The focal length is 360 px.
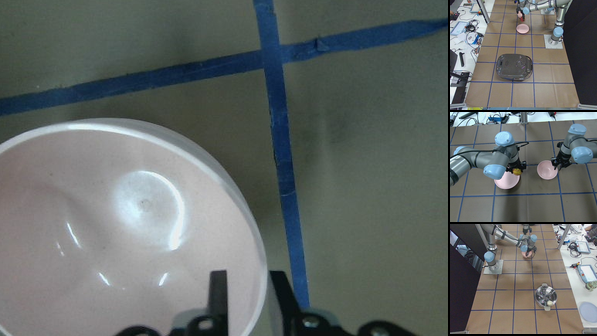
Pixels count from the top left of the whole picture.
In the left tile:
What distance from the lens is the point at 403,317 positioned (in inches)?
9.91

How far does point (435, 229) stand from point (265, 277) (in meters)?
0.133

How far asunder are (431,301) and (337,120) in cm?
14.9

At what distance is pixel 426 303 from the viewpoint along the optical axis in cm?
24.6

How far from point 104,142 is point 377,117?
0.148 m

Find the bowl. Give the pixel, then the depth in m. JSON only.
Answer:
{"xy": [89, 234], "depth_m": 0.215}

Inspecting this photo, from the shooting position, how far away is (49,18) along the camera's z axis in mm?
187

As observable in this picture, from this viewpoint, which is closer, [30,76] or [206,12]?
[206,12]

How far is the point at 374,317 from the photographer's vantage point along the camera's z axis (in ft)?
0.832

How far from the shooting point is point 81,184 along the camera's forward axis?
201 millimetres

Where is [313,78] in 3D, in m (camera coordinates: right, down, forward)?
(0.048, -0.048, 0.190)

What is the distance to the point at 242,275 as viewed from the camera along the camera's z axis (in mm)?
184

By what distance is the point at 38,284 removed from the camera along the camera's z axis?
0.199m

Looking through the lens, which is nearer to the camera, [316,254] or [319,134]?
[319,134]

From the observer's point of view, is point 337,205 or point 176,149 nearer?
point 176,149

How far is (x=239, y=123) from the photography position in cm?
20.3

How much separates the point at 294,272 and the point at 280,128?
10.2cm

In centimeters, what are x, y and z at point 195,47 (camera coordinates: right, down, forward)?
(-1.5, -6.4, 18.8)
